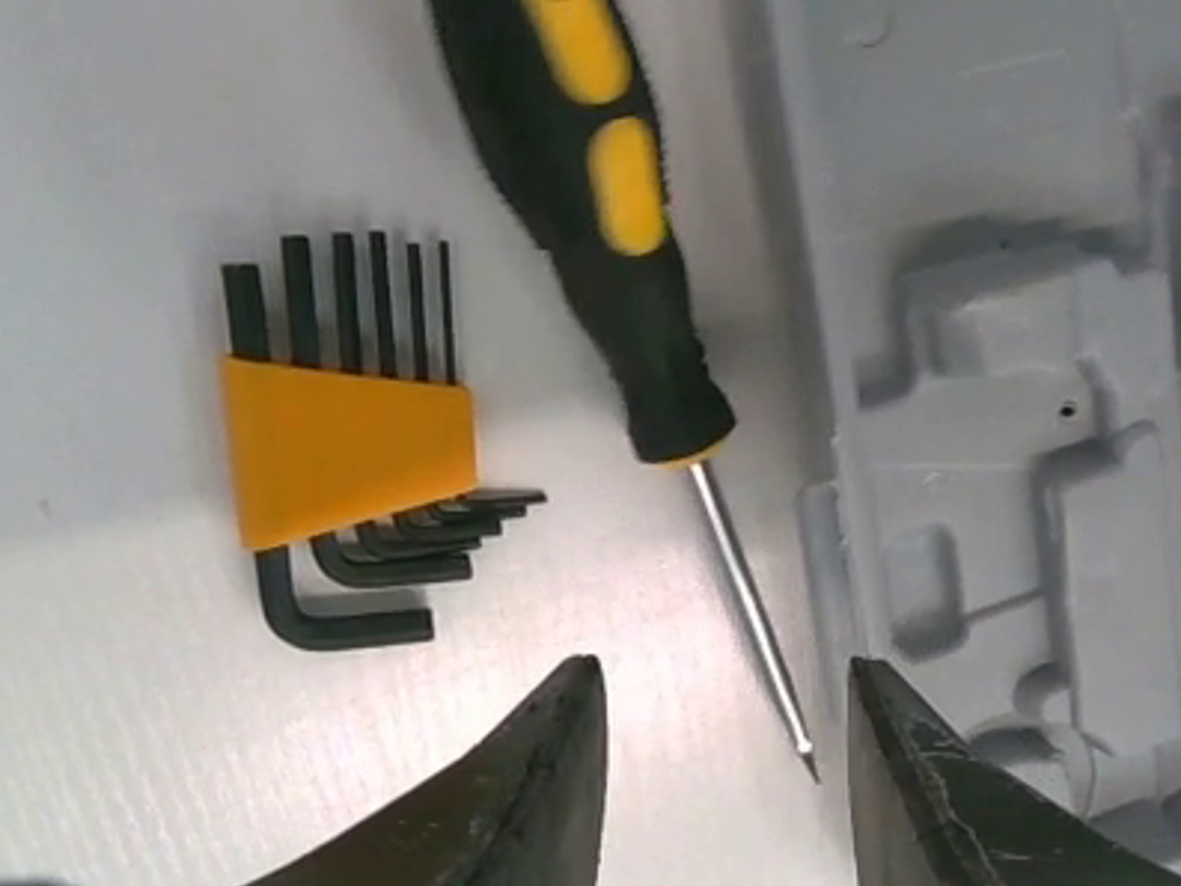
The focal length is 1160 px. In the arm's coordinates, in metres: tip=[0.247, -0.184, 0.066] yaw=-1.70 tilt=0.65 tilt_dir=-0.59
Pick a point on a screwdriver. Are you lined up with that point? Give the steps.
Screwdriver: pixel (531, 28)
Where the gripper would land if lowered vertically: (623, 564)
Offset right in the picture ~ -0.015 m
Offset up in the picture ~ 0.083 m
Picture right, in the arm's axes = (cos(yaw), sin(yaw)) = (cos(-1.70), sin(-1.70)) = (-0.129, -0.992)
Picture up, in the arm's axes = (-sin(yaw), cos(yaw)) = (0.992, -0.129)
Move = offset right * picture right + offset up * picture up = -0.015 * (-0.129, -0.992) + 0.083 * (0.992, -0.129) = (0.084, 0.004) m
New position = tip + move = (0.247, -0.184) + (0.084, 0.004) = (0.331, -0.180) m
Distance to move = sqrt(0.084**2 + 0.004**2) = 0.084 m
Lined up (within 0.02 m)? 0.084 >= 0.02, so no
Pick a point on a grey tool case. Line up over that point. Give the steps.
Grey tool case: pixel (1143, 102)
Where the gripper would land if lowered vertically: (623, 564)
Offset right in the picture ~ 0.094 m
Offset up in the picture ~ 0.076 m
Picture right, in the arm's axes = (cos(yaw), sin(yaw)) = (cos(-1.70), sin(-1.70)) = (-0.129, -0.992)
Picture up, in the arm's axes = (-sin(yaw), cos(yaw)) = (0.992, -0.129)
Move = offset right * picture right + offset up * picture up = 0.094 * (-0.129, -0.992) + 0.076 * (0.992, -0.129) = (0.063, -0.103) m
New position = tip + move = (0.247, -0.184) + (0.063, -0.103) = (0.310, -0.287) m
Distance to move = sqrt(0.063**2 + (-0.103)**2) = 0.121 m
Already lined up (within 0.02 m)? 0.121 >= 0.02, so no
